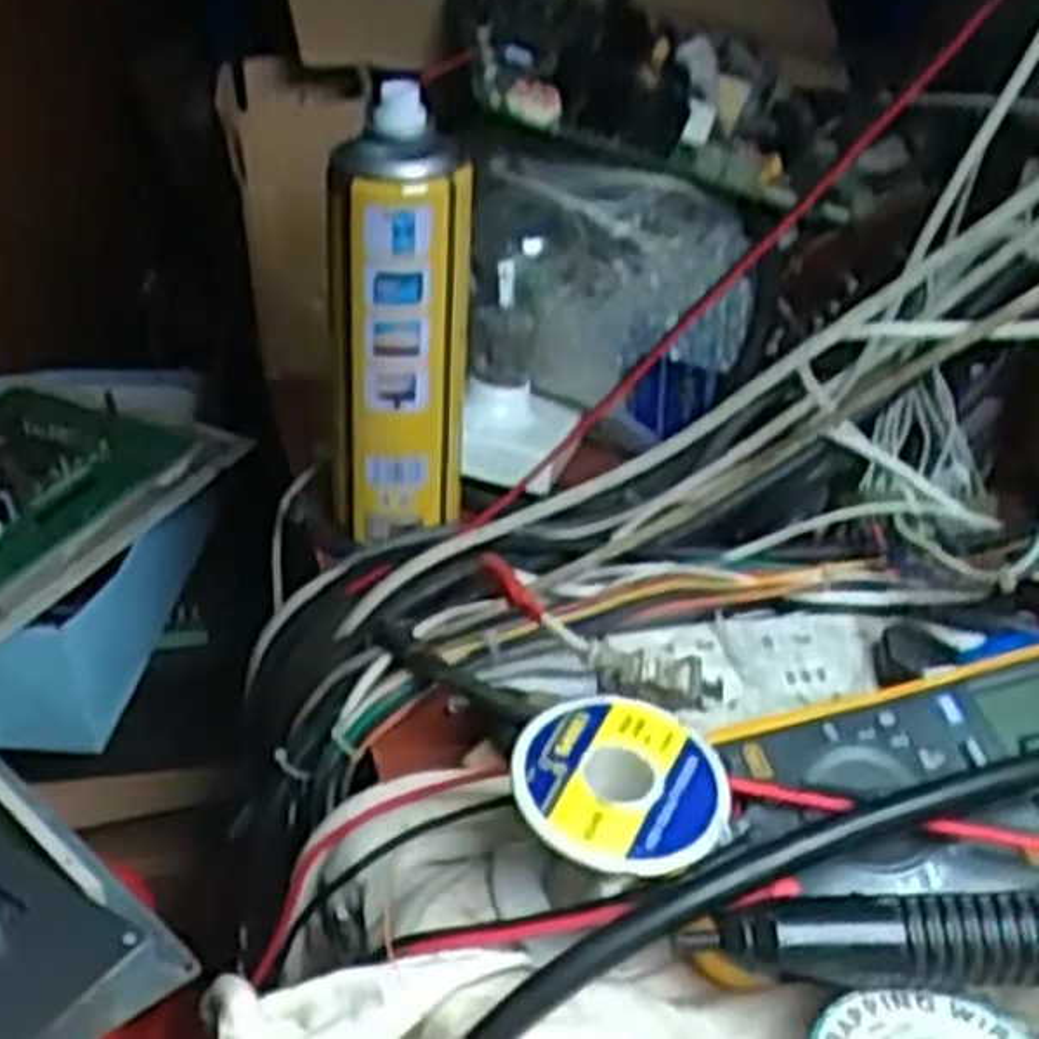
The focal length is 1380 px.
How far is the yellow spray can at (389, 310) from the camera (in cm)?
65.0
